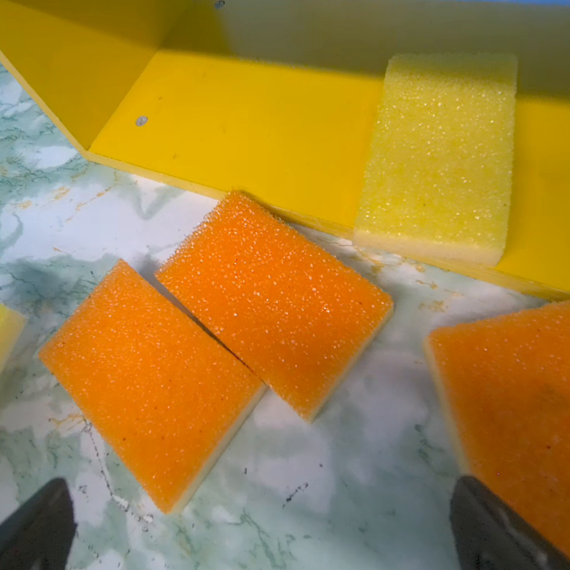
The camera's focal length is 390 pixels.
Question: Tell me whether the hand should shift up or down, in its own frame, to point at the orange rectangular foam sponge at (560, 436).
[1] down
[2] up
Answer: 1

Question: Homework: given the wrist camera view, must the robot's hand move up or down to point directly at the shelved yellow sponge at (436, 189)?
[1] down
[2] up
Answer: 2

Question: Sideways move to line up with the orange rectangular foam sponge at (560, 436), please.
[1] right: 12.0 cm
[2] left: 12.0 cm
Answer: 1

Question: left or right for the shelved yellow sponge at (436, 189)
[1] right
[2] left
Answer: 1

